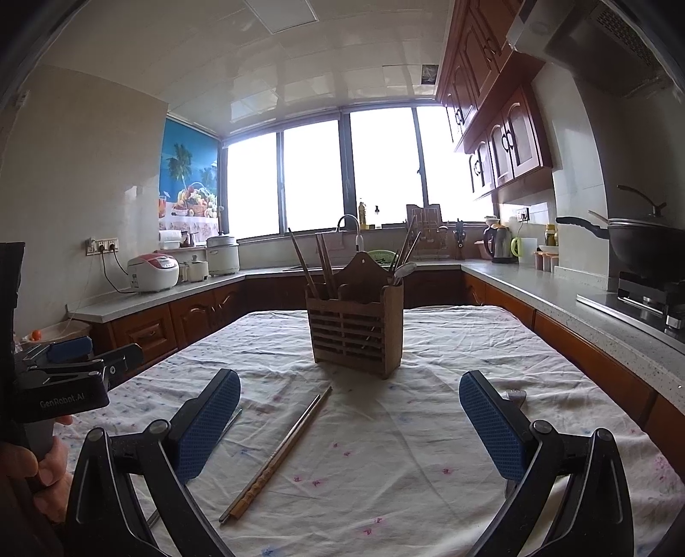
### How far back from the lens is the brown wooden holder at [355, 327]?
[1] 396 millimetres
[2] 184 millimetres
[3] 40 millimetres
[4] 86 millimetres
1

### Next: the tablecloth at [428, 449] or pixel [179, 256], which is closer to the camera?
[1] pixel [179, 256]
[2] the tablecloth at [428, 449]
2

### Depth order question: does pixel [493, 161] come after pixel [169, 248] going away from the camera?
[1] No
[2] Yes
1

